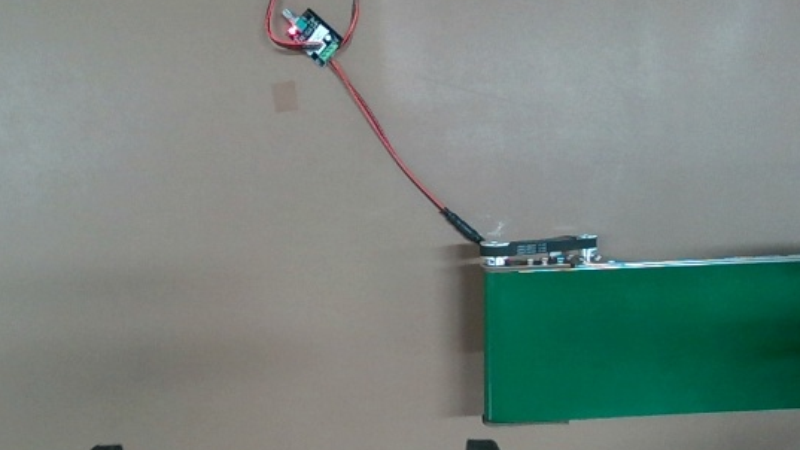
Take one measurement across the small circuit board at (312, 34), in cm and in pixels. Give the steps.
Real span ≈ 6.1 cm
Edges: (289, 11), (333, 54)
Apparent span = sqrt((333 - 289)^2 + (54 - 11)^2) = 62 px
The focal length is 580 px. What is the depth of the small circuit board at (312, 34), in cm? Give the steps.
Distance from the camera = focal length * real span / apparent span = 580 * 6.1 / 62 = 57.1 cm
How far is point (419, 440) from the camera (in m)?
0.634
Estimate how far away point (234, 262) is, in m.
0.609
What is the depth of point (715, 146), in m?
0.594
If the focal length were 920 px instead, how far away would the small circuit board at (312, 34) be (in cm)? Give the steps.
Distance from the camera = focal length * real span / apparent span = 920 * 6.1 / 62 = 90.5 cm
